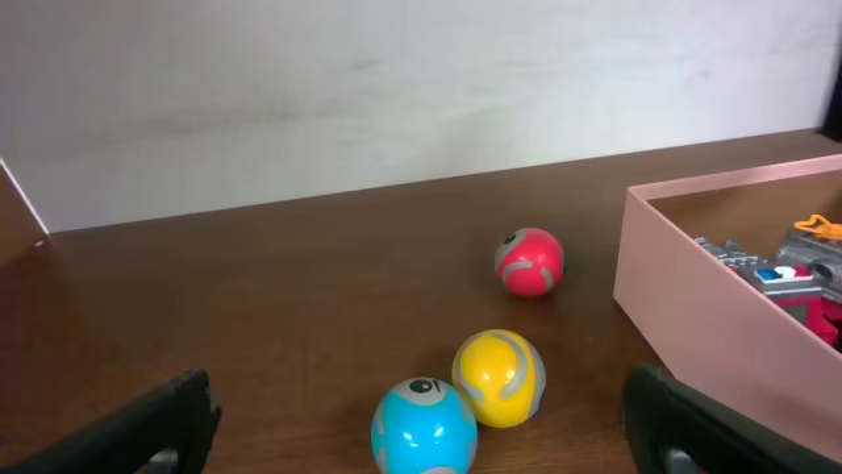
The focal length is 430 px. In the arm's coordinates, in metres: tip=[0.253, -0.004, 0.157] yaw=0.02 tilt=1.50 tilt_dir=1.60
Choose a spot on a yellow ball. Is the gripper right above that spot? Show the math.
Yellow ball: pixel (497, 366)
Where the gripper would land: below the picture
Offset right in the picture ≈ 0.030 m
Offset up in the picture ≈ 0.112 m
Picture right, in the arm's axes = (cos(yaw), sin(yaw)) = (cos(0.02), sin(0.02)) = (1.000, 0.020)
Picture up, in the arm's axes = (-sin(yaw), cos(yaw)) = (-0.020, 1.000)
Move = offset right × picture right + offset up × picture up = 0.030 × (1.000, 0.020) + 0.112 × (-0.020, 1.000) = (0.028, 0.113) m
Goal = tip + move = (0.253, -0.004) + (0.028, 0.113) = (0.281, 0.109) m
Distance to move = √(0.028² + 0.113²) = 0.116 m
Lined up (within 0.02 m)? 0.116 ≥ 0.02, so no
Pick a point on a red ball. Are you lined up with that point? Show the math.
Red ball: pixel (530, 254)
Where the gripper would land: below the picture
Offset right in the picture ≈ 0.075 m
Offset up in the picture ≈ 0.230 m
Picture right, in the arm's axes = (cos(yaw), sin(yaw)) = (cos(0.02), sin(0.02)) = (1.000, 0.020)
Picture up, in the arm's axes = (-sin(yaw), cos(yaw)) = (-0.020, 1.000)
Move = offset right × picture right + offset up × picture up = 0.075 × (1.000, 0.020) + 0.230 × (-0.020, 1.000) = (0.070, 0.232) m
Goal = tip + move = (0.253, -0.004) + (0.070, 0.232) = (0.323, 0.228) m
Distance to move = √(0.070² + 0.232²) = 0.242 m
Lined up (within 0.02 m)? 0.242 ≥ 0.02, so no
